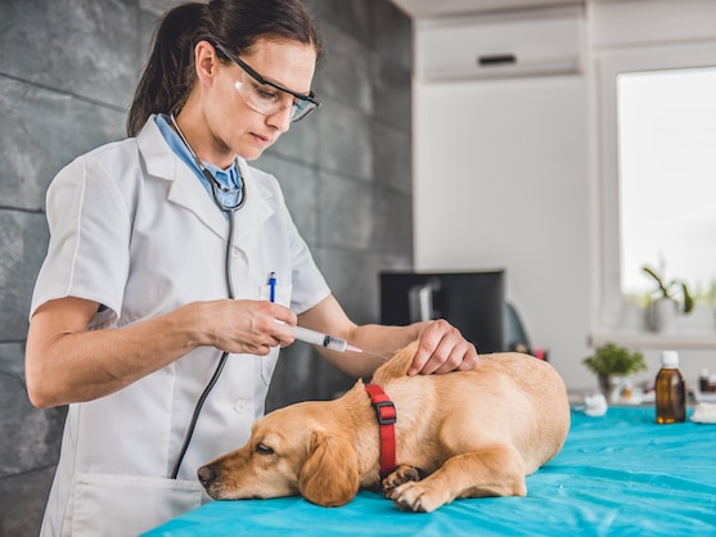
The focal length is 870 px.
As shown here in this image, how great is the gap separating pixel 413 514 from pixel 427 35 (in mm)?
4186

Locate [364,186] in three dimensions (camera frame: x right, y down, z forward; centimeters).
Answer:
(3, -41, 436)

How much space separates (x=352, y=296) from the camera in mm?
4156

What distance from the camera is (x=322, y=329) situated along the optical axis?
5.59 feet

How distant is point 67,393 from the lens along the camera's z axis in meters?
1.19

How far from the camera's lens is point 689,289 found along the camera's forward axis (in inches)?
186

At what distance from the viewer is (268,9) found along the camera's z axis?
1.37 meters

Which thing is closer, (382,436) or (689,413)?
(382,436)

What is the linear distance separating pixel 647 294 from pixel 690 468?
11.6ft

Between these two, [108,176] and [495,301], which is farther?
[495,301]

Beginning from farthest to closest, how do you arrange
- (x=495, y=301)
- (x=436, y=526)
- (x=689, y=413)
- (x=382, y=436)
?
(x=495, y=301), (x=689, y=413), (x=382, y=436), (x=436, y=526)

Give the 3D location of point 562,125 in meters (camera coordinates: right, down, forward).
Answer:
(1.12, -0.79, 4.80)

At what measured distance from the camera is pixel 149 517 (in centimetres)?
132

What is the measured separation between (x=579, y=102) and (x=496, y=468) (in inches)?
153

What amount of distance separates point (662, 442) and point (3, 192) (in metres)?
1.63

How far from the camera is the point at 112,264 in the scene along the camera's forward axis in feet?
4.15

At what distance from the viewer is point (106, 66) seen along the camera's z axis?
2.53 metres

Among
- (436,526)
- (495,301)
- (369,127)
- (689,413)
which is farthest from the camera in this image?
(369,127)

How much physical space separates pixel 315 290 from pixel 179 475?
18.4 inches

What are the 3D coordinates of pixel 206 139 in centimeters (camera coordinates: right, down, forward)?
(-25, -22, 146)

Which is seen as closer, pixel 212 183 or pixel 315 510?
pixel 315 510

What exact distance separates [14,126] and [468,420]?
148cm

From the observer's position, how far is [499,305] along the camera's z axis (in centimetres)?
368
